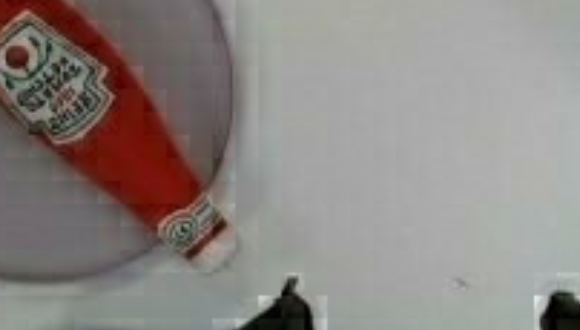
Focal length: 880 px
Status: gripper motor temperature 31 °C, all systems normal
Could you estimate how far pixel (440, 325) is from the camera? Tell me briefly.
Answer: Depth: 569 millimeters.
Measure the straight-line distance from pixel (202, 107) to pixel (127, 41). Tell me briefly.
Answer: They're about 62 millimeters apart.
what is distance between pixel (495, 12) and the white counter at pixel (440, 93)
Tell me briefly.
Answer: Approximately 63 millimeters.
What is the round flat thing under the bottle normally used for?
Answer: Serving or holding food
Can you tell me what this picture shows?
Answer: A red ketchup bottle with a white cap lies across a round, pale mauve plate on a white surface, with dark gripper tips at the bottom edge.
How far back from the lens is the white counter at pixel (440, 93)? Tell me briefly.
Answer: About 576 millimeters from the camera.
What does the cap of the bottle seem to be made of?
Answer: White plastic
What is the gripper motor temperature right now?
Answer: The gripper motor temperature is 31 °C.
